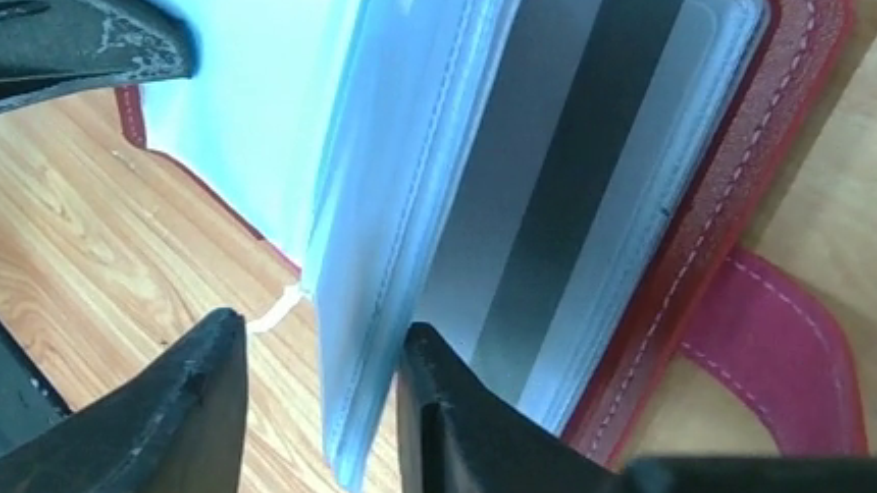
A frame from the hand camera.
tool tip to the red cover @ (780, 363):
0.073 metres
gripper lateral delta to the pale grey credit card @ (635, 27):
0.048 metres to the right
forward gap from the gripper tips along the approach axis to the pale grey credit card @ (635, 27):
0.026 metres
